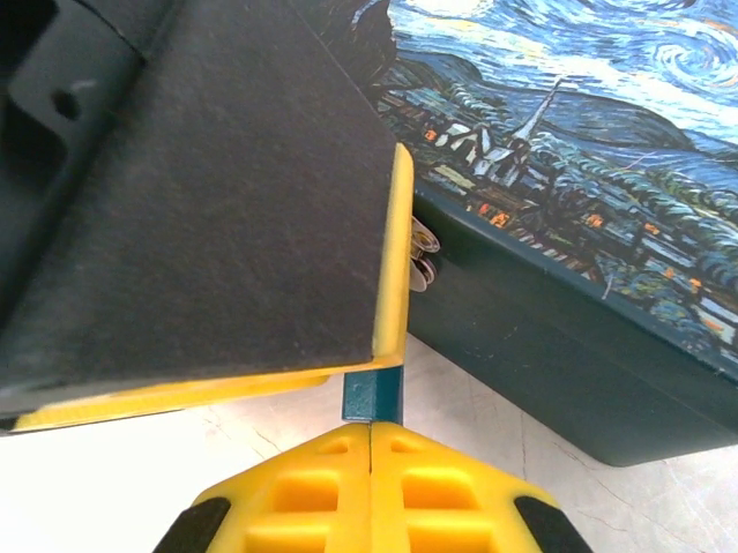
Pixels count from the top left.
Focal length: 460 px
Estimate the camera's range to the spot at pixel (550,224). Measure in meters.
approx. 0.086 meters
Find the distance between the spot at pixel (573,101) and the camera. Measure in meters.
approx. 0.101 meters
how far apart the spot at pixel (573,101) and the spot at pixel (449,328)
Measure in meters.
approx. 0.065 meters
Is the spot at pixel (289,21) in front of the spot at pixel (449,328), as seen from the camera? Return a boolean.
true
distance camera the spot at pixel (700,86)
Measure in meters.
approx. 0.102 meters
